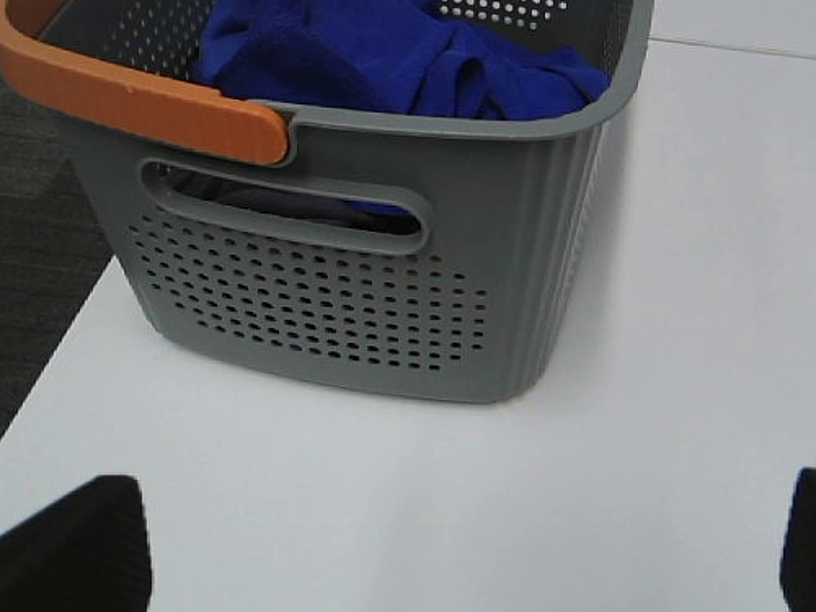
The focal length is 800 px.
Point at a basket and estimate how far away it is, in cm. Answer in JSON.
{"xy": [354, 304], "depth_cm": 37.0}
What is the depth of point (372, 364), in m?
0.407
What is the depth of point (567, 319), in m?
0.477
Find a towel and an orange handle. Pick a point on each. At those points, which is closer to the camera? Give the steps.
Towel: at (387, 53), depth: about 47.9 cm
Orange handle: at (129, 102), depth: about 29.2 cm
Compare the depths: 29.2 < 47.9
Answer: orange handle
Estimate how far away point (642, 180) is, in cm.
56.4
